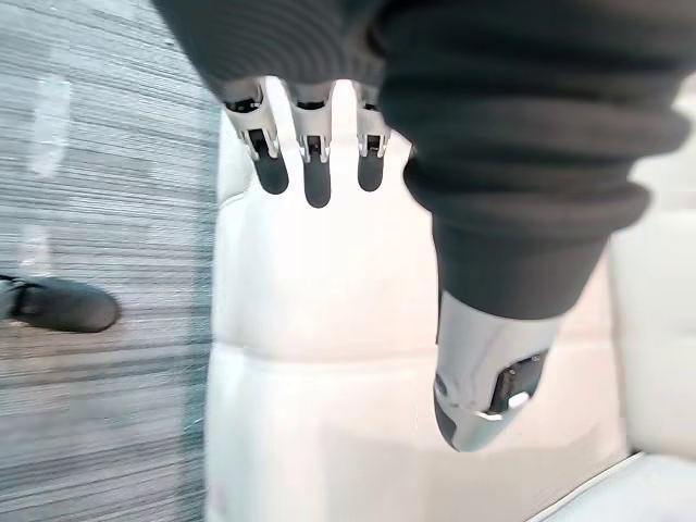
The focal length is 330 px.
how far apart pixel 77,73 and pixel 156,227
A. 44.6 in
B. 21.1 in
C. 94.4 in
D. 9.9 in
D.

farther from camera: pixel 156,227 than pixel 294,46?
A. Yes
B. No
A.

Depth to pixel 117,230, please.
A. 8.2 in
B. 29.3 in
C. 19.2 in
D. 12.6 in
C.

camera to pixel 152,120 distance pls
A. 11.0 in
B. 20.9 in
B.

